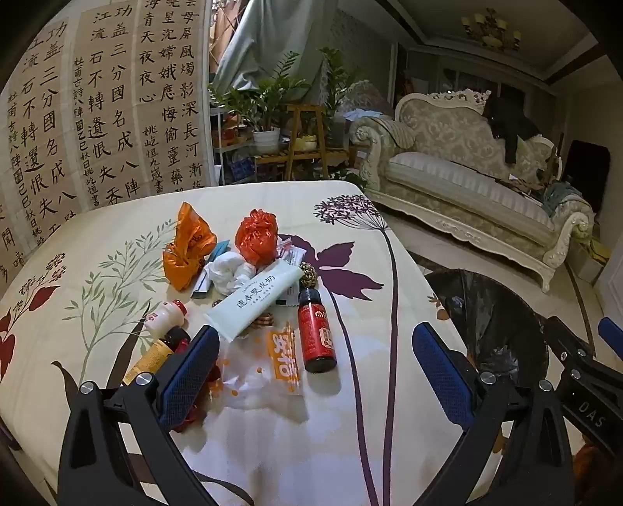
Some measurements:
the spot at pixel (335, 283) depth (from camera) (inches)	9.6
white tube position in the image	(255, 298)
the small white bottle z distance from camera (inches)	6.8
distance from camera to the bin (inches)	14.0
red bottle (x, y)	(316, 335)
